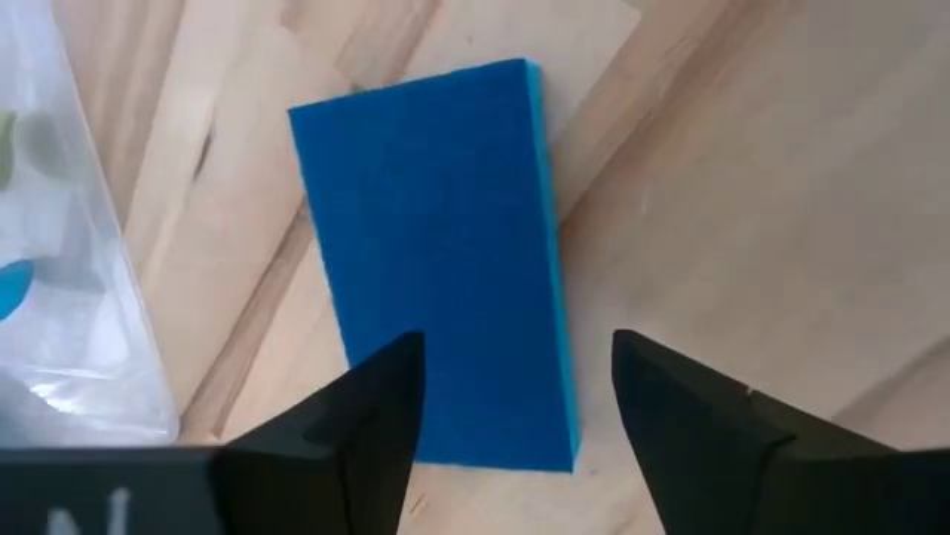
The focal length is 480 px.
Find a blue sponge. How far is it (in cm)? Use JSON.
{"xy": [423, 150], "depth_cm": 11.4}
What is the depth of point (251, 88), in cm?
14.1
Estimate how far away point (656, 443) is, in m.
0.085
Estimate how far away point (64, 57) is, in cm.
15.9
